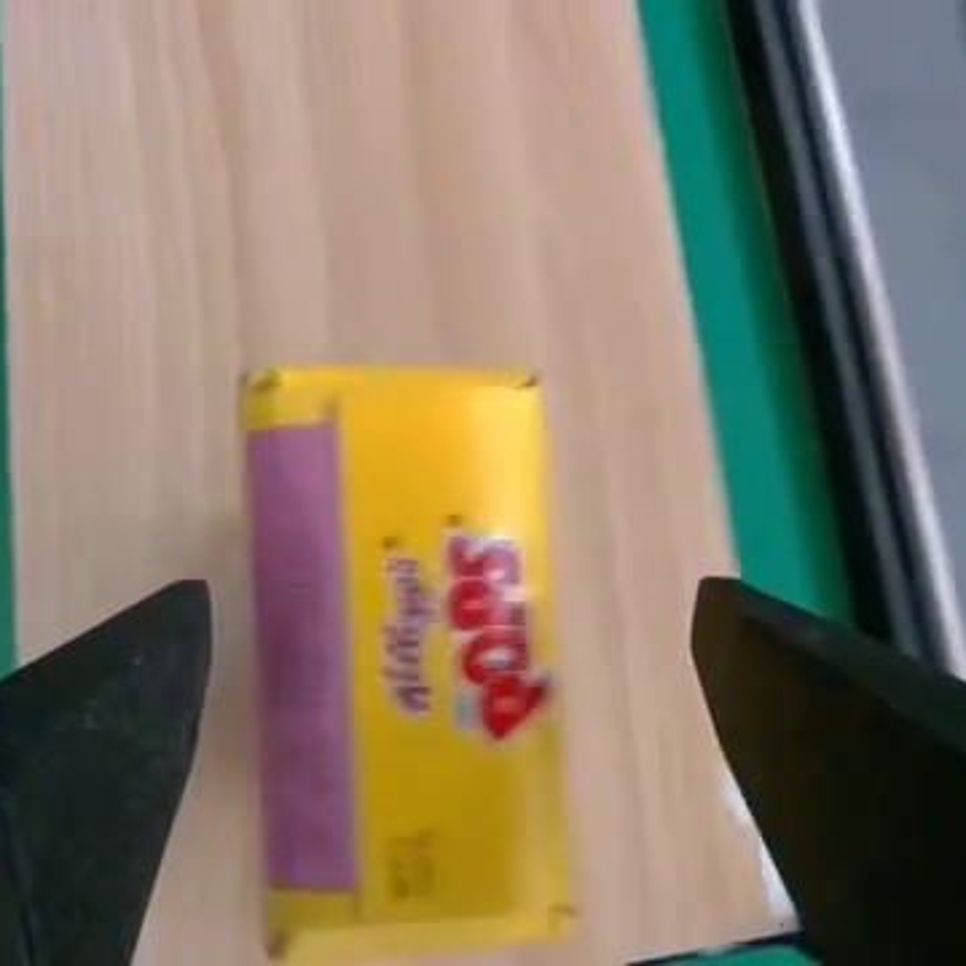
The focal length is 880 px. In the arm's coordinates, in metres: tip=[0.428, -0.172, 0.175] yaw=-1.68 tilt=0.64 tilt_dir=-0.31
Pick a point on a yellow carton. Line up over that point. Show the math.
Yellow carton: at (411, 776)
Going straight down, the gripper lands at: (476, 627)
Gap right in the picture ≈ -0.008 m
Gap up in the picture ≈ -0.017 m
Picture right, in the arm's axes = (cos(yaw), sin(yaw)) = (cos(-1.68), sin(-1.68)) = (-0.109, -0.994)
Picture up, in the arm's axes = (-sin(yaw), cos(yaw)) = (0.994, -0.109)
Move = gap right × picture right + gap up × picture up = -0.008 × (-0.109, -0.994) + (-0.017) × (0.994, -0.109) = (-0.016, 0.010) m
Goal = tip + move = (0.428, -0.172) + (-0.016, 0.010) = (0.412, -0.162) m
Distance to move = √((-0.016)² + 0.010²) = 0.019 m
Lined up to begin with (within 0.02 m)? 0.019 < 0.02, so yes
